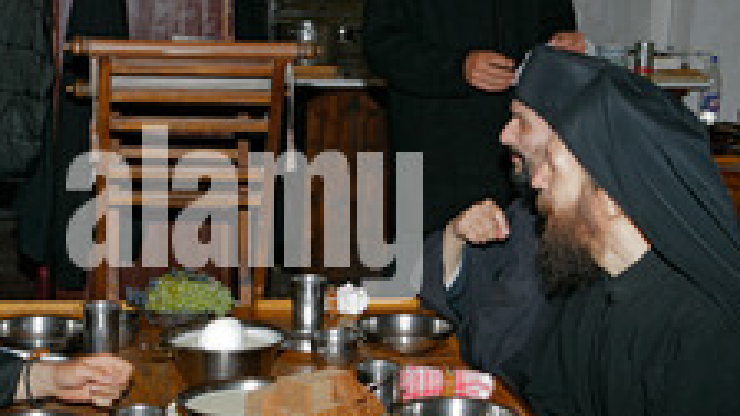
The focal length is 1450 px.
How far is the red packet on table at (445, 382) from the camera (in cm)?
312.2
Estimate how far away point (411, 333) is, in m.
3.668
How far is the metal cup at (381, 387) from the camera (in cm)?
304.0
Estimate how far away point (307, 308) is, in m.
3.785
